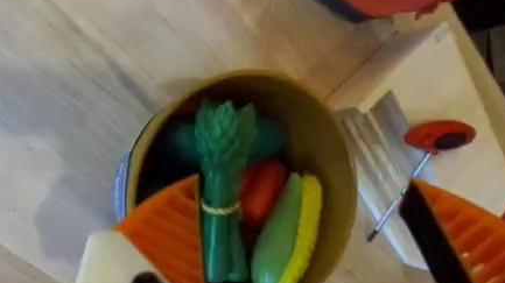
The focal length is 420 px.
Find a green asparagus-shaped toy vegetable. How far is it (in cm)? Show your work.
Location: (225, 125)
Endpoints: (226, 103), (226, 281)
Size in pixels = 281 - 103 = 178 px
Physical size ~ 10.6 cm
Distance = focal length * physical size / size in pixels = 420 * 10.6 / 178 = 25.0 cm
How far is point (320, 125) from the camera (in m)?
0.275
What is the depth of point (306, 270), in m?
0.272
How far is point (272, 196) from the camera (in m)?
0.286
